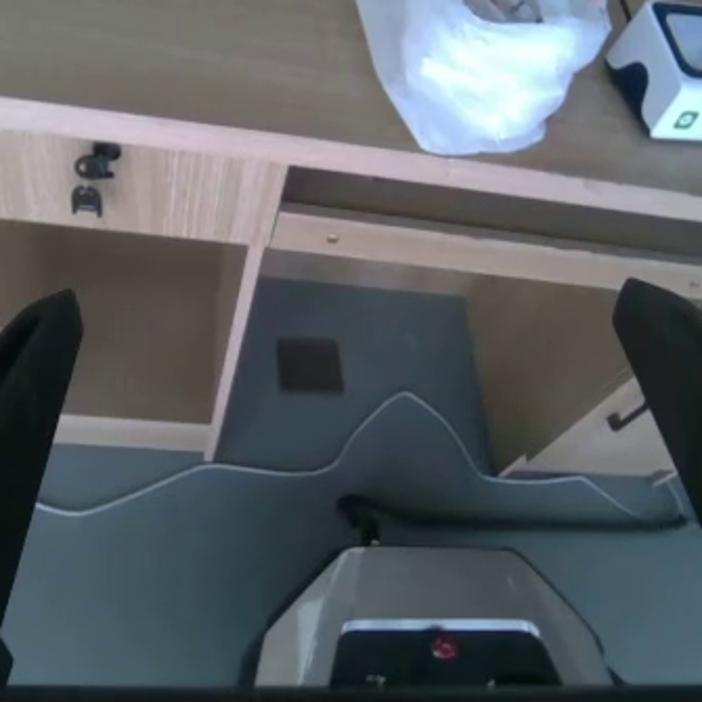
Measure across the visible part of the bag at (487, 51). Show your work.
True span ≈ 16.6 cm
Endpoints: (371, 51), (598, 51)
Span in the image = 598 − 371 = 227 px
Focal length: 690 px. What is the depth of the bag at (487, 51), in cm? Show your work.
Distance from the camera = focal length × true span / span in the image = 690 × 16.6 / 227 = 50.5 cm
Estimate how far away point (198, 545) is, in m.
1.041
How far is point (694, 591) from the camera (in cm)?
116.0
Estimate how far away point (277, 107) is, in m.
0.539
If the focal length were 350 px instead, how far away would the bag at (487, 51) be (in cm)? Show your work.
Distance from the camera = focal length × true span / span in the image = 350 × 16.6 / 227 = 25.6 cm
